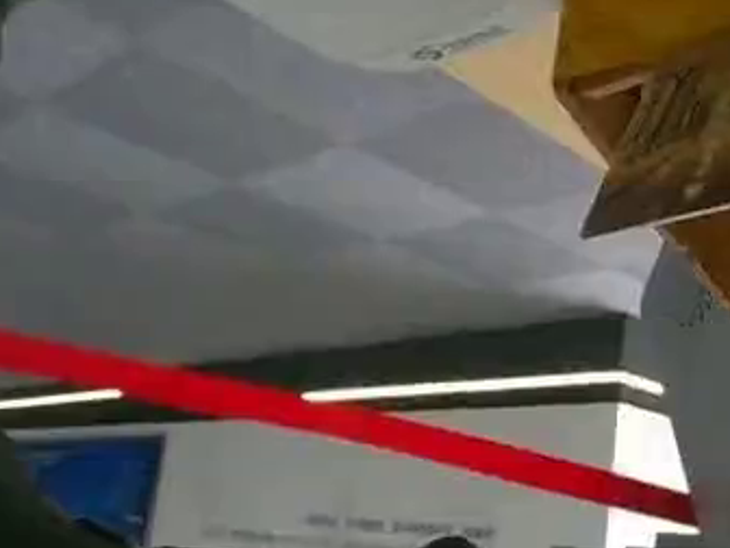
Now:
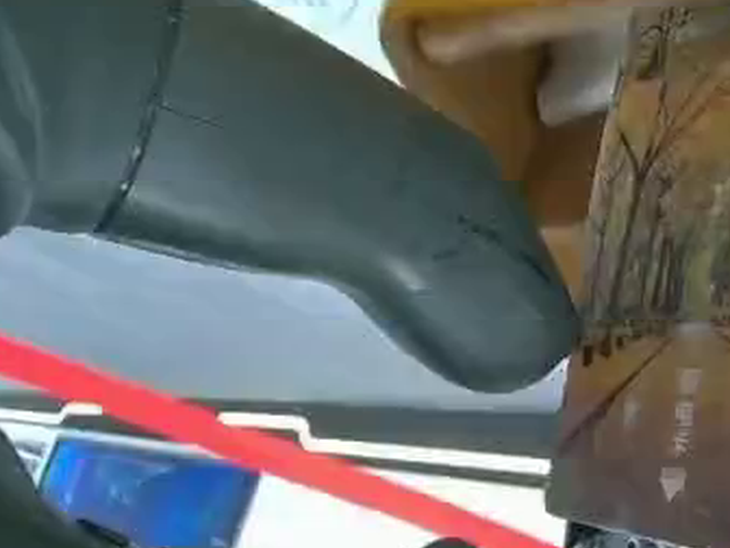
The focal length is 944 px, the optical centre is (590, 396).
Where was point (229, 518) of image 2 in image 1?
[138, 498]
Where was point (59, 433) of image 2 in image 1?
out of view
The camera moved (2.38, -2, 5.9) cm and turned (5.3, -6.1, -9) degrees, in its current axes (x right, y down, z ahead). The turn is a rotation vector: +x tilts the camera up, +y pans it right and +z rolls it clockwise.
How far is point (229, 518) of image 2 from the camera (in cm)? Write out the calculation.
In image 1: (138, 498)
Lens distortion: small
With the camera's turn undone = (138, 498) rotated by (-5.3, 6.1, 9) degrees = (235, 518)
Disparity in x = 235 − 229 = 6 px, too small to triangulate
Depth by eye ≈ 546.3 cm
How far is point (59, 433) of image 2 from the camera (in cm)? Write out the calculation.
In image 1: out of view, so can't triangulate
Depth by eye ≈ 808.0 cm
